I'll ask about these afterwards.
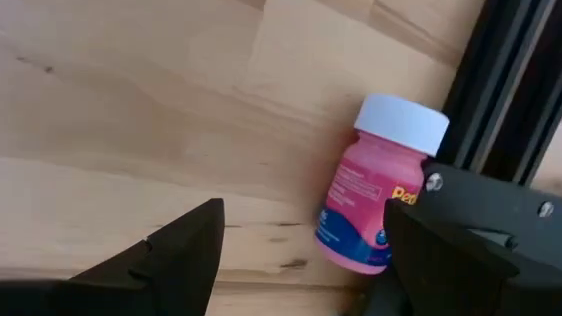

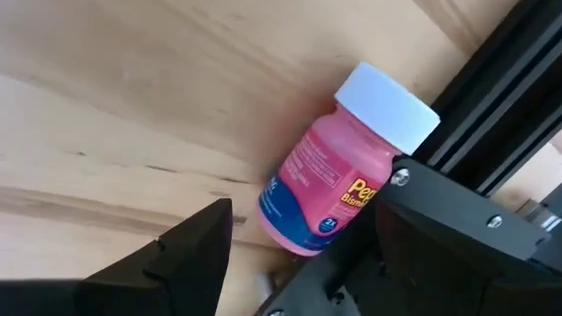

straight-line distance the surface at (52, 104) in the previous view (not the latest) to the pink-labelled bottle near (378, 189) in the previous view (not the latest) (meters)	0.131
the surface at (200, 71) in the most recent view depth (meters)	0.116
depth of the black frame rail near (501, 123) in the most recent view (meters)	0.168
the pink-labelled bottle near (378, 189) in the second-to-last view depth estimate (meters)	0.141
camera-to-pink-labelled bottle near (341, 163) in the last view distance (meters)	0.123
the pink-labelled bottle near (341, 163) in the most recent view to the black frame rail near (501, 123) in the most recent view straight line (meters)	0.104
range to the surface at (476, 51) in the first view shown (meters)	0.174
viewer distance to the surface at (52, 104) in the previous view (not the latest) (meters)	0.115
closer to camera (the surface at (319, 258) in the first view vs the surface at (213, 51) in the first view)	surface at (213, 51) in the first view
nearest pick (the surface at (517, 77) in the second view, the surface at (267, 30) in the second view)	surface at (267, 30) in the second view
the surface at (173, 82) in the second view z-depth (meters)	0.115
